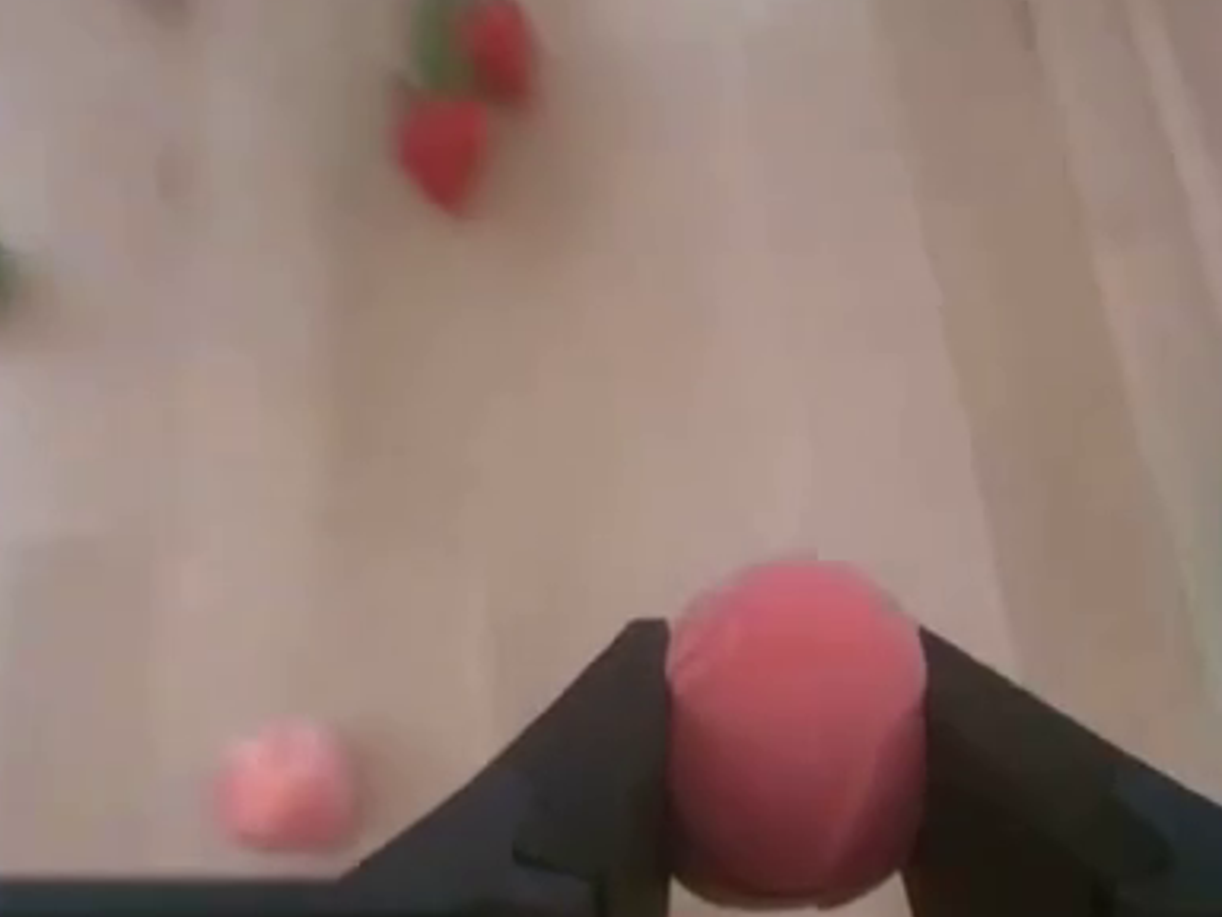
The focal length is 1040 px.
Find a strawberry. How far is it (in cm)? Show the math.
Pixel: (443, 122)
Endpoints: (433, 202), (449, 92)
Span in the image = √((449 − 433)² + (202 − 92)²) = 111 px
Real span ≈ 3.3 cm
Distance from the camera = focal length × real span / span in the image = 1040 × 3.3 / 111 = 30.9 cm
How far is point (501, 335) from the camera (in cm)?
31.8
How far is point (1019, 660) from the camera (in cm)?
27.5
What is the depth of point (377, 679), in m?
0.281
